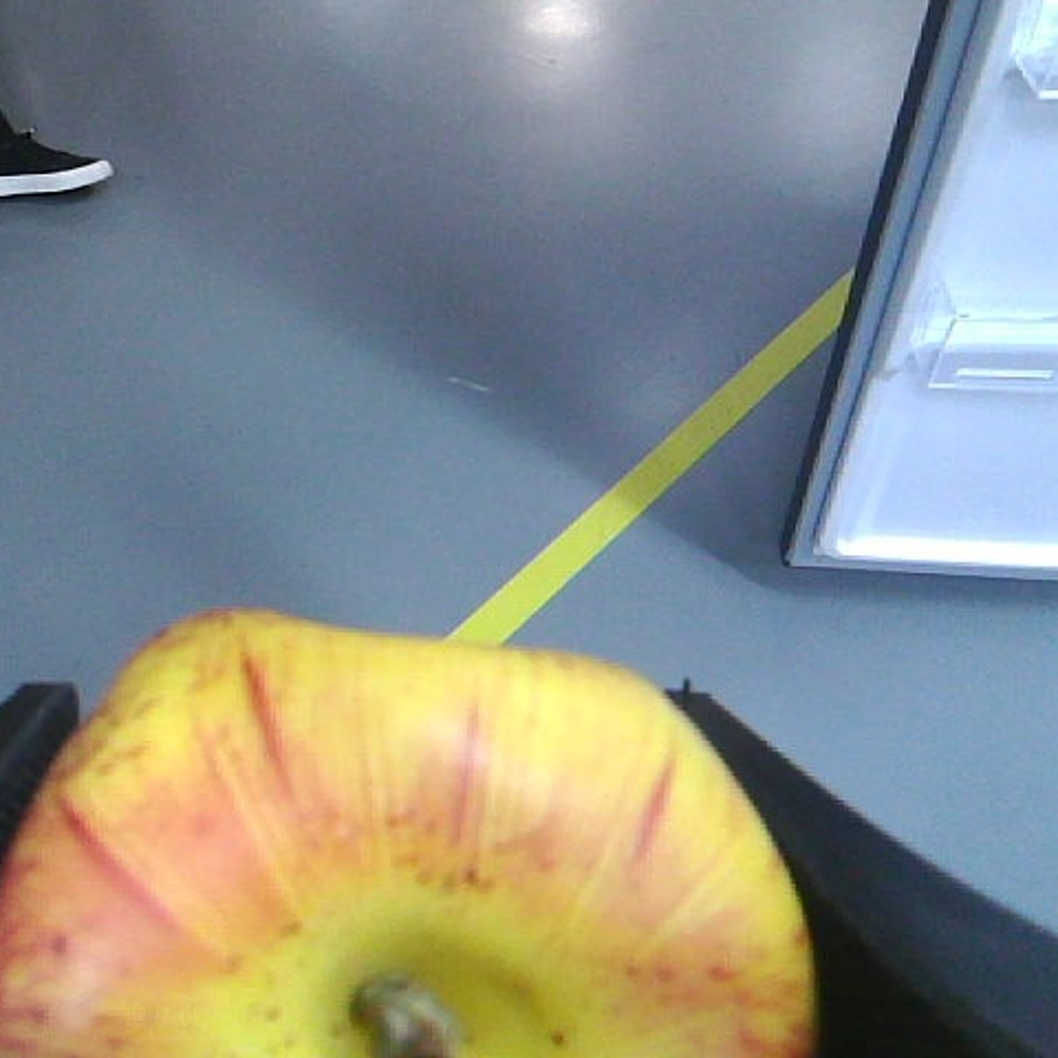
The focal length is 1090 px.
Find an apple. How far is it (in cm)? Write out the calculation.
Location: (316, 838)
Opposite edges: (18, 834), (765, 834)
Size in pixels = 765 - 18 = 747 px
True size ~ 5.9 cm
Depth = focal length * true size / size in pixels = 1090 * 5.9 / 747 = 8.6 cm
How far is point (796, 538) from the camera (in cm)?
122.8
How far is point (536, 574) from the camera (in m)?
1.37
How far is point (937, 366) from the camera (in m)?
0.98
